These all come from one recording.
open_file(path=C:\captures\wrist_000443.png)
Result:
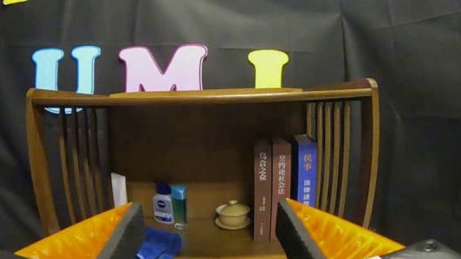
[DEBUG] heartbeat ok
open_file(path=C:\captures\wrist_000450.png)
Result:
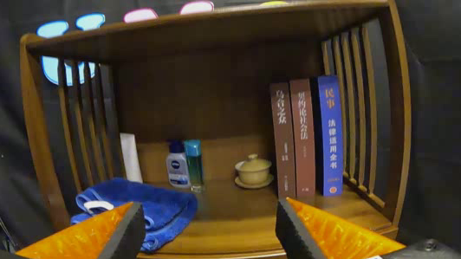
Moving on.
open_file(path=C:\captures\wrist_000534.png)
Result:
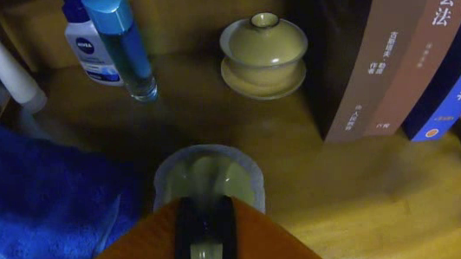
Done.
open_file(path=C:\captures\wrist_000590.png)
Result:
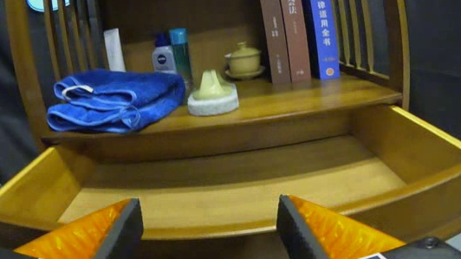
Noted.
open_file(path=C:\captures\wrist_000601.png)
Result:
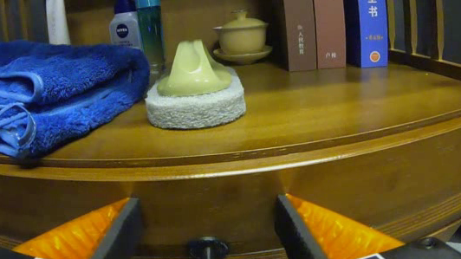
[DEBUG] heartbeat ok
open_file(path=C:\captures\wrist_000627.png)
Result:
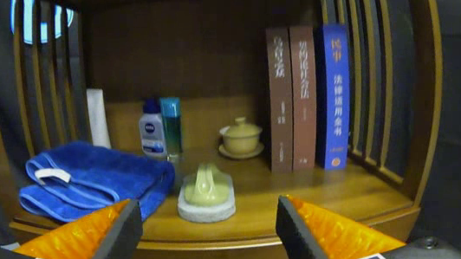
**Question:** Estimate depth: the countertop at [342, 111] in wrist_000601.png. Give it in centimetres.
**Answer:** 19 centimetres.

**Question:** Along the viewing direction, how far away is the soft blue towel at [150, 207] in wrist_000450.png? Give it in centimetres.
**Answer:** 45 centimetres.

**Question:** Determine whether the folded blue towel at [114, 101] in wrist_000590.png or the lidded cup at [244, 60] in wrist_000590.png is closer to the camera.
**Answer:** The folded blue towel.

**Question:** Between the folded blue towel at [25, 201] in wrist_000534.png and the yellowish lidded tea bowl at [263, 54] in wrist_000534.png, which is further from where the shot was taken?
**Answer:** The yellowish lidded tea bowl.

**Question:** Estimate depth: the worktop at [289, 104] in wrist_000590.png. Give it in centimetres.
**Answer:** 39 centimetres.

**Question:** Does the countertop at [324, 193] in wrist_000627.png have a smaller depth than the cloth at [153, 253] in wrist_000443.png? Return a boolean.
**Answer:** True

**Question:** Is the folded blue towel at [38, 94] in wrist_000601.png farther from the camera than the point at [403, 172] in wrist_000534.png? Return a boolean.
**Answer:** False

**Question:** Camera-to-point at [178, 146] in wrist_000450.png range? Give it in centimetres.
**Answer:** 65 centimetres.

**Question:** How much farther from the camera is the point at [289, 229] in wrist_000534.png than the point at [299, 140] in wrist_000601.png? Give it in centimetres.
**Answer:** 5 centimetres.

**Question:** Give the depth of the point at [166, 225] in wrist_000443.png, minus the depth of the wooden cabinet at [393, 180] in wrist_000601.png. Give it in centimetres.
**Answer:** 54 centimetres.

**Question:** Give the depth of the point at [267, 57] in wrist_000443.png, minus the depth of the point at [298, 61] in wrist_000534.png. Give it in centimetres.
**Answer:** 79 centimetres.

